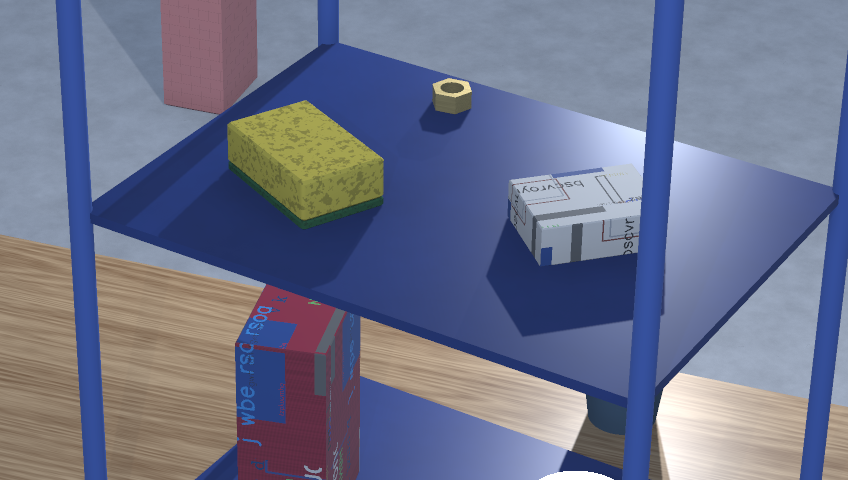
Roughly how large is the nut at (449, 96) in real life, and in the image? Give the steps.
Actual size ~ 2.7 cm
Endpoints: (432, 96), (471, 96)
Size in pixels = 471 - 432 = 39 px
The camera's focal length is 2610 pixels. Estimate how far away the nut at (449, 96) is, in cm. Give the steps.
Distance = focal length * actual size / size in pixels = 2610 * 2.7 / 39 = 180.7 cm
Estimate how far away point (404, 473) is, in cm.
195.8
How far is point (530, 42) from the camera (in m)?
4.63
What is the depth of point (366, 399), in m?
2.04
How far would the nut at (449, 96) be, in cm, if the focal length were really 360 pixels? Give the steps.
Distance = focal length * actual size / size in pixels = 360 * 2.7 / 39 = 24.9 cm
